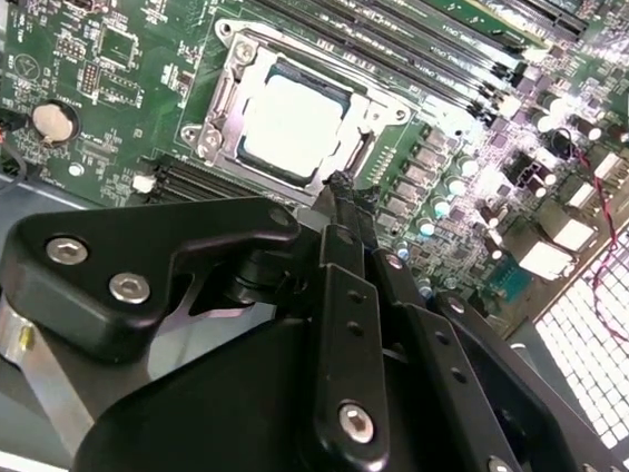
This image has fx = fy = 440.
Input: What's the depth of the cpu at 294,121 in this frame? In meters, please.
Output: Roughly 0.218 m
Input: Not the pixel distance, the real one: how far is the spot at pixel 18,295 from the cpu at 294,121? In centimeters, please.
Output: Roughly 16.8 cm
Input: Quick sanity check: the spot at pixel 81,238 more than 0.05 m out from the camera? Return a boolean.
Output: True
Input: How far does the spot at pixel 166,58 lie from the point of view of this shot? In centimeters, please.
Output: Roughly 21.2 cm
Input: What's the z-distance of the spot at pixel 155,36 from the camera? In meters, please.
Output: Roughly 0.207 m
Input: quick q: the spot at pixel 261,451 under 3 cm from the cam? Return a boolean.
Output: False
